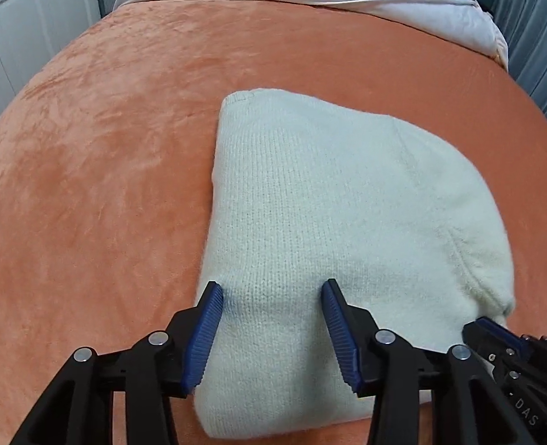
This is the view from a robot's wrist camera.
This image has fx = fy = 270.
[request] Find the distance between the spot at x=52, y=124 and the camera.
[reply] 9.6in.
[request] Give me the range from the camera to the orange plush blanket at x=97, y=178.
[reply] Close to 8.4in.
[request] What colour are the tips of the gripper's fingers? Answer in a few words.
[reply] Dark blue
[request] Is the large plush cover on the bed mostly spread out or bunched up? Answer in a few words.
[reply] Mostly spread out
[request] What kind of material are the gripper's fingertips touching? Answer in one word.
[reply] Fabric
